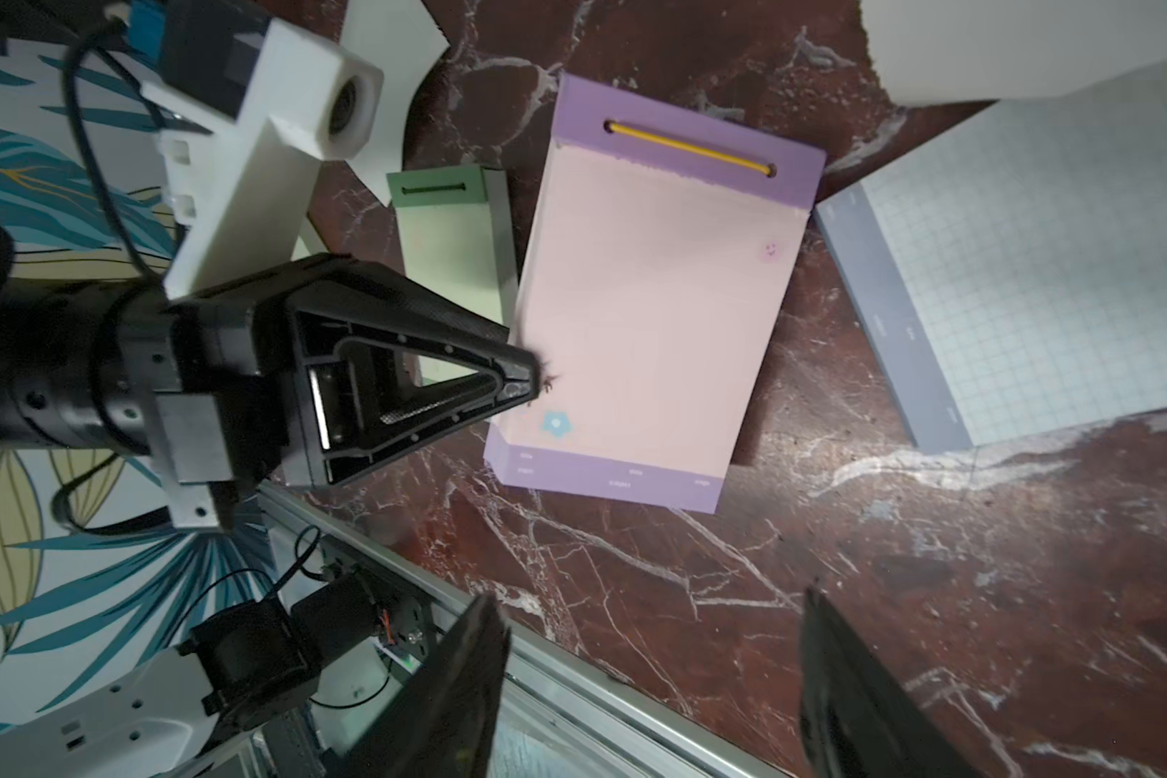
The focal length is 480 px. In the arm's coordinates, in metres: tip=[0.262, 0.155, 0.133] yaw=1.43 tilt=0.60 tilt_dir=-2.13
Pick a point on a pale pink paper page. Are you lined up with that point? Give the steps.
Pale pink paper page: pixel (660, 261)
Going straight down, the gripper lands at: (812, 410)
Error right in the picture: about -0.050 m
Error up in the picture: about 0.058 m
Picture right, in the arm's axes = (cos(yaw), sin(yaw)) = (cos(1.43), sin(1.43)) = (0.140, 0.990)
Picture up, in the arm's axes = (-sin(yaw), cos(yaw)) = (-0.990, 0.140)
Move = error right * picture right + error up * picture up = -0.050 * (0.140, 0.990) + 0.058 * (-0.990, 0.140) = (-0.064, -0.041) m
Target = tip + move = (0.262, 0.155) + (-0.064, -0.041) = (0.198, 0.114) m
Length of the move = sqrt((-0.064)^2 + (-0.041)^2) = 0.076 m
Lined up (within 0.02 m)? 0.076 >= 0.02, so no
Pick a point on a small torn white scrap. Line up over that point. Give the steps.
Small torn white scrap: pixel (393, 34)
Going straight down, the gripper lands at: (812, 410)
Error right in the picture: about -0.260 m
Error up in the picture: about 0.172 m
Picture right, in the arm's axes = (cos(yaw), sin(yaw)) = (cos(1.43), sin(1.43)) = (0.140, 0.990)
Picture up, in the arm's axes = (-sin(yaw), cos(yaw)) = (-0.990, 0.140)
Move = error right * picture right + error up * picture up = -0.260 * (0.140, 0.990) + 0.172 * (-0.990, 0.140) = (-0.207, -0.233) m
Target = tip + move = (0.262, 0.155) + (-0.207, -0.233) = (0.055, -0.078) m
Length of the move = sqrt((-0.207)^2 + (-0.233)^2) = 0.312 m
Already lined up (within 0.02 m)? 0.312 >= 0.02, so no
